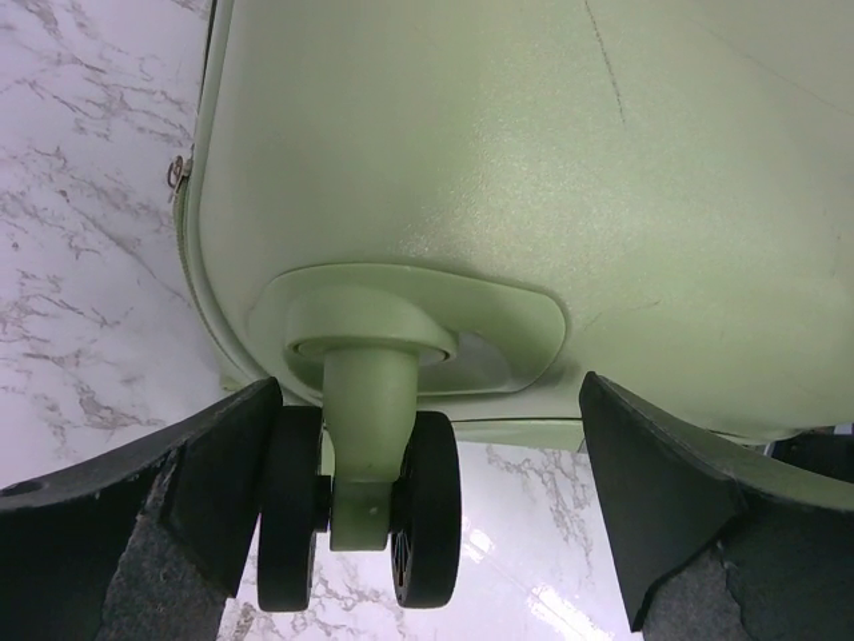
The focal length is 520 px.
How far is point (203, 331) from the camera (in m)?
0.302
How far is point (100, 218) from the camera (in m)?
0.288
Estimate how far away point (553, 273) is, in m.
0.132
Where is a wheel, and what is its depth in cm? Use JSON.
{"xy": [429, 501], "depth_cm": 11.9}
